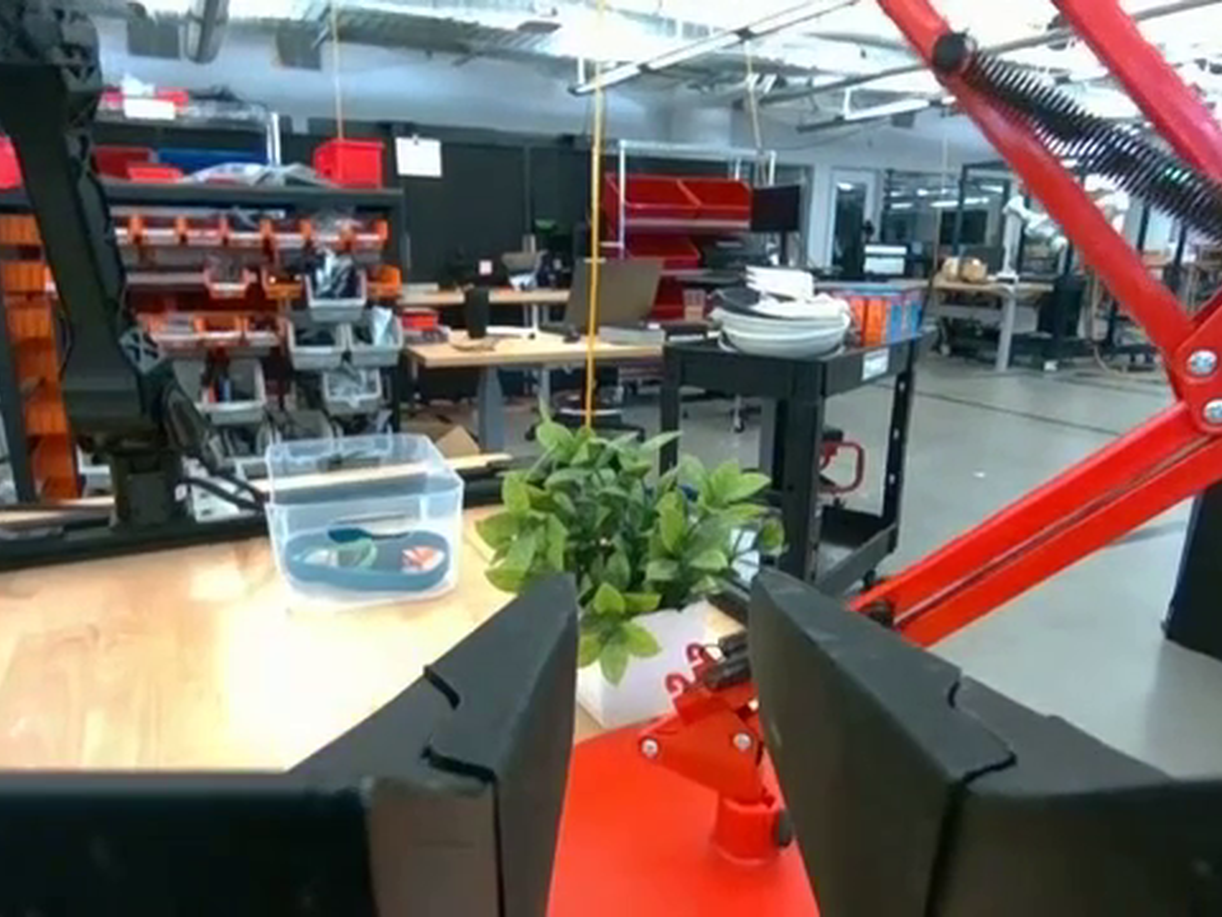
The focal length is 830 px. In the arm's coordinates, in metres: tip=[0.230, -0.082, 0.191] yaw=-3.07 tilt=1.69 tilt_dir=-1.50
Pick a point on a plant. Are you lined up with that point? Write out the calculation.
Plant: pixel (645, 538)
Going straight down, the gripper lands: below the image
Gap right in the image ≈ 0.021 m
Gap up in the image ≈ 0.273 m
Image right, in the arm's axes = (cos(yaw), sin(yaw)) = (cos(-3.07), sin(-3.07)) = (-0.997, -0.072)
Image up, in the arm's axes = (-sin(yaw), cos(yaw)) = (0.072, -0.997)
Move = gap right × image right + gap up × image up = 0.021 × (-0.997, -0.072) + 0.273 × (0.072, -0.997) = (-0.001, -0.274) m
New position = tip + move = (0.230, -0.082) + (-0.001, -0.274) = (0.229, -0.356) m
Length of the move = √((-0.001)² + (-0.274)²) = 0.274 m
Lined up (within 0.02 m)? 0.274 ≥ 0.02, so no
